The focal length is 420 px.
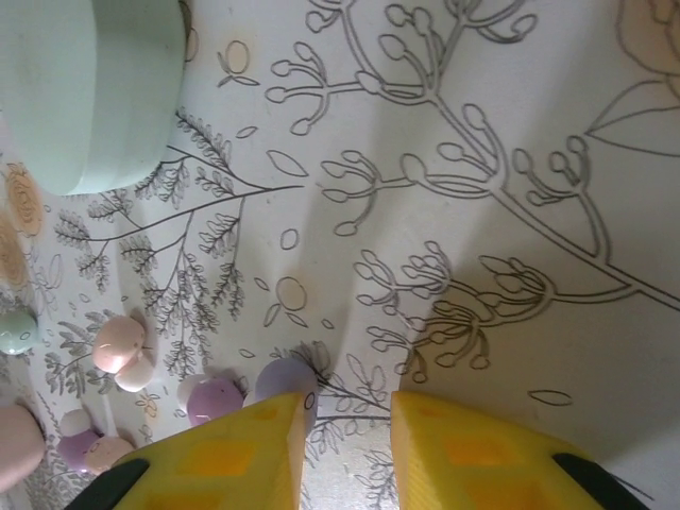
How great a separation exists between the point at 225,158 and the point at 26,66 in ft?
0.15

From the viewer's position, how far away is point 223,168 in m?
0.10

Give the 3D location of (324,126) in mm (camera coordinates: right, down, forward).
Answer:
(-4, -26, 84)

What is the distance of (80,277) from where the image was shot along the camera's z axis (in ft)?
0.52

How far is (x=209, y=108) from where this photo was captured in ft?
0.33

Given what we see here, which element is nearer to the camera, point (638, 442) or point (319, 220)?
point (638, 442)

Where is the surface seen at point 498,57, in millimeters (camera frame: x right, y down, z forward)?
(24, -31, 64)

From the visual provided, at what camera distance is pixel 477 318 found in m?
0.08

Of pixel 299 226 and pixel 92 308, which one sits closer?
pixel 299 226

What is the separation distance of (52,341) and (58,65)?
15.6 centimetres

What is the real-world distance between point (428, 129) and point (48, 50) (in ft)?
0.25

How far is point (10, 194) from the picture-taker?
17.3 cm

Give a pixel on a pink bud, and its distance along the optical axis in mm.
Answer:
(117,342), 133 mm

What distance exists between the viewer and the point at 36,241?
0.17m

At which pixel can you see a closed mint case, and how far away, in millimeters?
(90, 86), 81 millimeters

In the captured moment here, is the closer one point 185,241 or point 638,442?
point 638,442

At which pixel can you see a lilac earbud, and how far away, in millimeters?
(282, 380), 100 millimeters

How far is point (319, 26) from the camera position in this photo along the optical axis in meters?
0.08

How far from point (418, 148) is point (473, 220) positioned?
0.053 ft

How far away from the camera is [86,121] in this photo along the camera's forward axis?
8.5cm

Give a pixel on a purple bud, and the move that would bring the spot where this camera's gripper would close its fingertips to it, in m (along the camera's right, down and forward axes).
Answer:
(213, 402), offset (-0.037, 0.006, 0.022)
